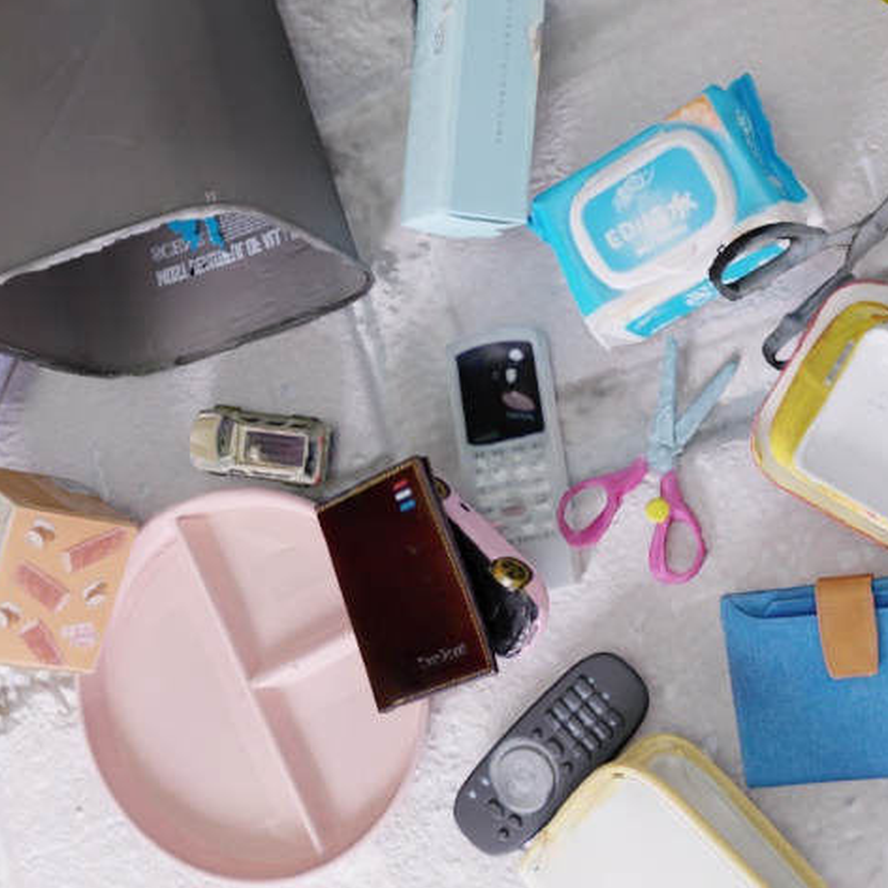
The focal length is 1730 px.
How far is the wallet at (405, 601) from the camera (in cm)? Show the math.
Edges: (366, 479), (439, 693)
True span across the view ≈ 12.1 cm
Span in the image = √((439 - 366)² + (693 - 479)²) = 226 px
Depth = focal length × true span / span in the image = 1730 × 12.1 / 226 = 92.6 cm
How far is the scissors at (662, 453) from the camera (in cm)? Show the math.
Edges: (732, 356), (662, 582)
True span across the view ≈ 12.7 cm
Span in the image = √((732 - 662)² + (582 - 356)²) = 237 px
Depth = focal length × true span / span in the image = 1730 × 12.7 / 237 = 92.7 cm
